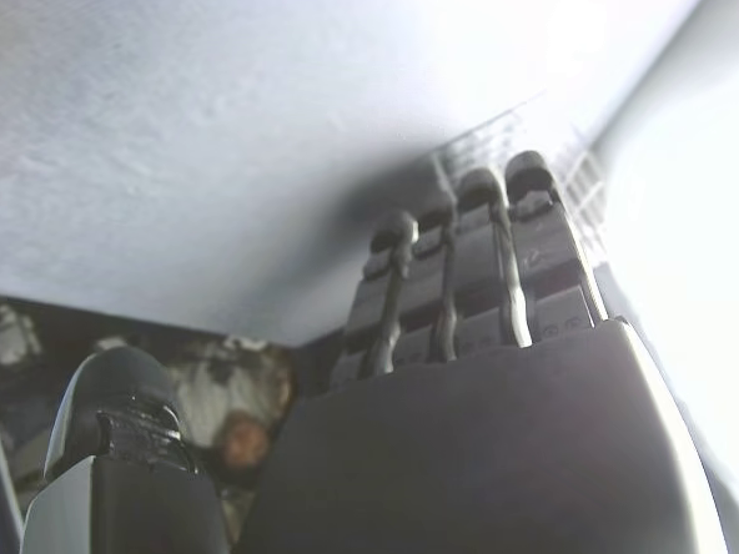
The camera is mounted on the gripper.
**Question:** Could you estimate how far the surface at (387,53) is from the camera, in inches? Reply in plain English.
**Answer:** The distance from the camera to the surface at (387,53) is 10.2 in.

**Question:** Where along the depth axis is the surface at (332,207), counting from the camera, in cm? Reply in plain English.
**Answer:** The range from the camera to the surface at (332,207) is 41.4 cm.

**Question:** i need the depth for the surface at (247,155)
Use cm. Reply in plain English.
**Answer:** The surface at (247,155) lies at roughly 29.0 cm from the camera.

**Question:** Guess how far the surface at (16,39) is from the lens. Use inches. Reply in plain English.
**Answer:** Looking through the camera, the surface at (16,39) is about 6.8 in away.

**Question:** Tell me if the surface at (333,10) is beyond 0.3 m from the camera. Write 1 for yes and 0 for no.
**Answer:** 0

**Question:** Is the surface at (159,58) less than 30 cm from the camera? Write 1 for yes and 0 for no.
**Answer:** 1

